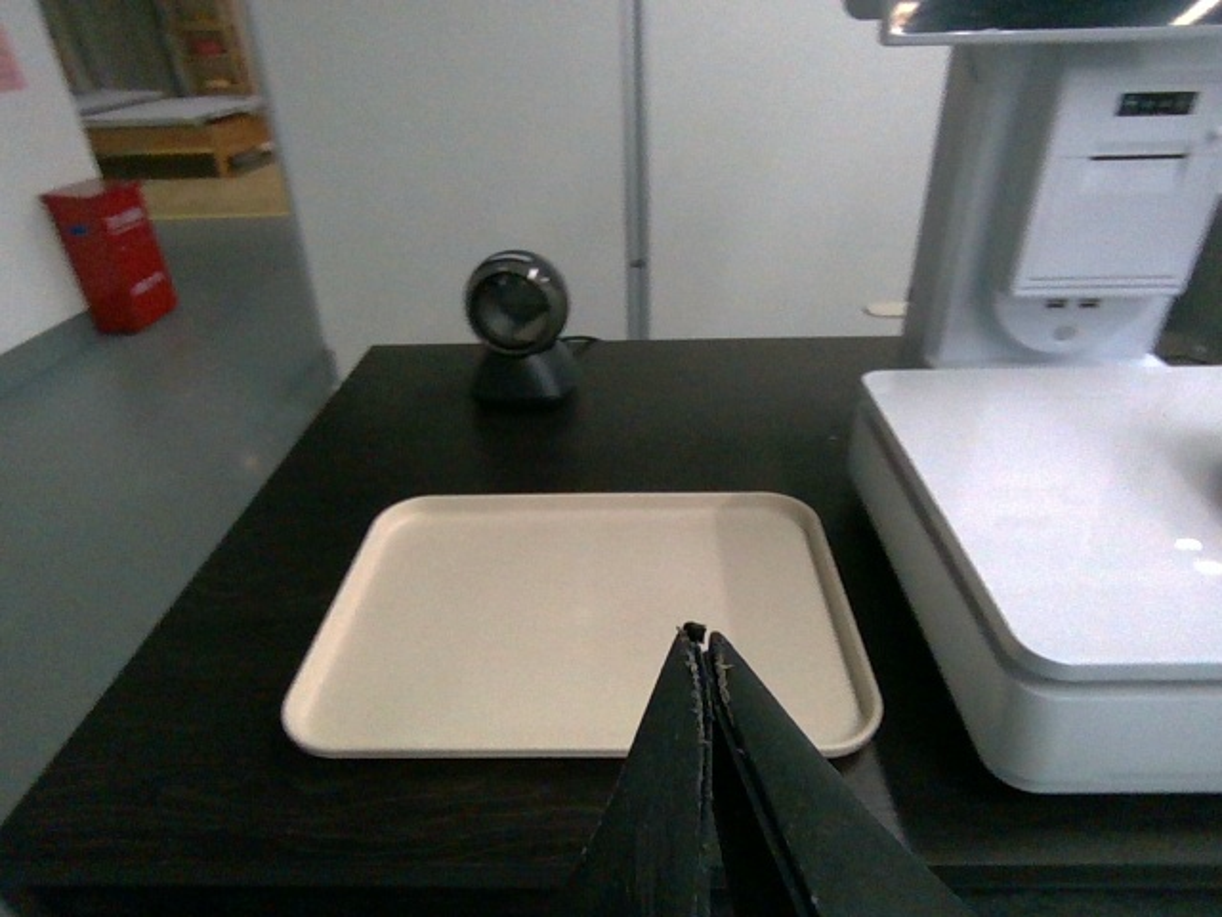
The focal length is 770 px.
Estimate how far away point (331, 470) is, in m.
0.607
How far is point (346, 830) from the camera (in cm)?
34.4
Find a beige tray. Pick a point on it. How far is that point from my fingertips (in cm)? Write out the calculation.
Where the fingertips would meet: at (695, 646), depth ≈ 10.0 cm
Beige tray: at (499, 625), depth ≈ 45.1 cm
Forward = object depth - fingertip depth = 45.1 - 10.0 = 35.1 cm
Right of the fingertips ≈ -8.5 cm
Down from the fingertips ≈ 6.7 cm
Straight-line distance = sqrt(forward^2 + right^2 + down^2) = sqrt(35.1^2 + (-8.5)^2 + 6.7^2) = 36.7 cm
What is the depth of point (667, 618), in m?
0.450
